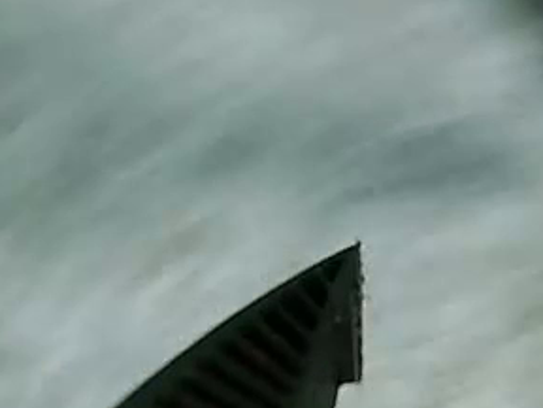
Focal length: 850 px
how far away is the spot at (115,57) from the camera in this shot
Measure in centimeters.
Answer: 13.7
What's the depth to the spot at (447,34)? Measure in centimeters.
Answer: 12.8
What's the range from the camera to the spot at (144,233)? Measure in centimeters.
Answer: 15.6
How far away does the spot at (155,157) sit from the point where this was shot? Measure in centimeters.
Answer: 14.7
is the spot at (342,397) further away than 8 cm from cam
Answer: yes
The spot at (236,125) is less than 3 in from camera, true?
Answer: no
